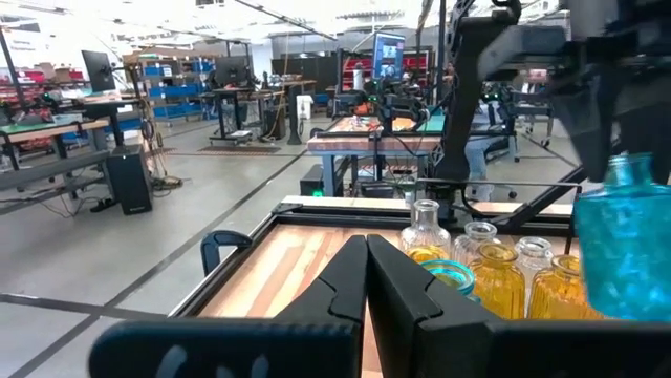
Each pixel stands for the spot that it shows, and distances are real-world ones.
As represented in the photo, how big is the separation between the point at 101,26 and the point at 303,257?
19.392 feet

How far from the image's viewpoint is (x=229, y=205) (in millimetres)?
3471

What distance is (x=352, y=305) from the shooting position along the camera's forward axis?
0.204 feet

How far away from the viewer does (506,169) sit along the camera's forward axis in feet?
12.158

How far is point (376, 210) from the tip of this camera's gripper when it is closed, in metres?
0.700

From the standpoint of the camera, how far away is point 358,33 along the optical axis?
505.8 cm

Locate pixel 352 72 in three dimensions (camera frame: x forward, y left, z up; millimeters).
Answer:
(3271, -145, 1145)

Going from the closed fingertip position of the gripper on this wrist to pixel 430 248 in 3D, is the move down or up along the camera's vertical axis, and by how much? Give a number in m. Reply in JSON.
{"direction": "down", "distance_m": 0.041}

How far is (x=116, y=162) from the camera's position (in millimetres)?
3300

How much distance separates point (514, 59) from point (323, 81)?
17.583 feet

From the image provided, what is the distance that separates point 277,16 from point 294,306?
5696 millimetres

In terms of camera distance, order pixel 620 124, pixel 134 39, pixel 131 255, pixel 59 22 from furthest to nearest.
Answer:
pixel 134 39 → pixel 59 22 → pixel 131 255 → pixel 620 124

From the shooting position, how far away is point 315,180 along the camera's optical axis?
2276 mm

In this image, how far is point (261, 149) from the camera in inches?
216.54

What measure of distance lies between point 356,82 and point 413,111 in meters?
1.414

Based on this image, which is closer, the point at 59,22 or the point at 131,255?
the point at 131,255

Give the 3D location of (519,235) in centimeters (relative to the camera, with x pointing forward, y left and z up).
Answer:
(68.4, -36.8, -8.9)

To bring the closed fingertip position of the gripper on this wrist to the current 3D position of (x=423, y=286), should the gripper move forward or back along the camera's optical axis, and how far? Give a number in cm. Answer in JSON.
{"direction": "back", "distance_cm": 3.9}

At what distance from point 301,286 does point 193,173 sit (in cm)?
446.7

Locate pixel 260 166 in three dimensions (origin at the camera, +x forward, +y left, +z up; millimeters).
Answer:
(4737, 1076, 355)

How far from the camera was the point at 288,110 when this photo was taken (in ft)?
18.180

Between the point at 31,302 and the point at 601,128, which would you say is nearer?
the point at 601,128

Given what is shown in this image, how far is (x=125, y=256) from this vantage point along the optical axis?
2527 millimetres

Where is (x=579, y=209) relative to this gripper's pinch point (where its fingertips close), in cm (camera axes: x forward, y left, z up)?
(14.0, -16.9, 0.6)

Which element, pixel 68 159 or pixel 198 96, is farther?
pixel 198 96

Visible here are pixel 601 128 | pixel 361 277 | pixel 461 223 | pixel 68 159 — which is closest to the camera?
pixel 361 277

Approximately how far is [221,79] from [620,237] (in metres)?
5.810
